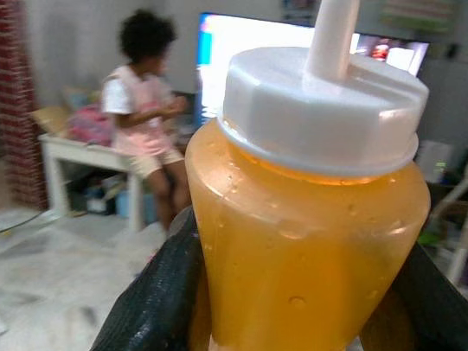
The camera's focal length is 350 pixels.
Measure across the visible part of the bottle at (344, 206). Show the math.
True size ≈ 4.3 cm
Edges: (194, 209), (428, 205)
Apparent size = sqrt((428 - 194)^2 + (209 - 205)^2) = 234 px
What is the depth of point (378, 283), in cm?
6.3
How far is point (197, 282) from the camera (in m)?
0.06
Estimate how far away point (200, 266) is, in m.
0.07
